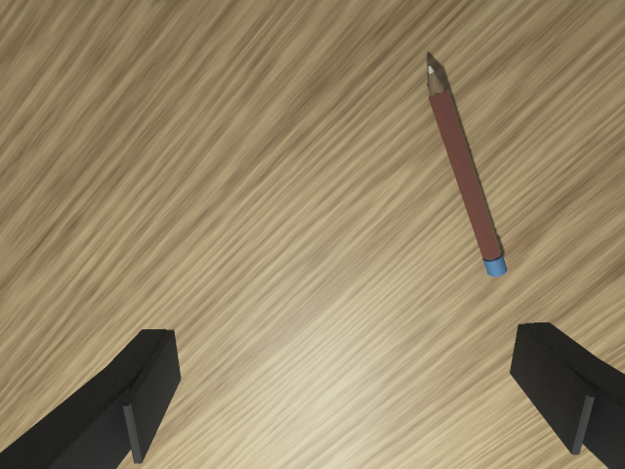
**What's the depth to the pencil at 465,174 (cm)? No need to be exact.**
Estimated at 18 cm.

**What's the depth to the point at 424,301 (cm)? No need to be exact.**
It's 21 cm away.

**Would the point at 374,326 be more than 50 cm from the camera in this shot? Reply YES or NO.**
NO

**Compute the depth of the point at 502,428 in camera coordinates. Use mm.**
About 237 mm.

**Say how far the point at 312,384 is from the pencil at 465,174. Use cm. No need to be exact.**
approx 14 cm

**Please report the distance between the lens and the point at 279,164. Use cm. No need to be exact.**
It's about 18 cm away.

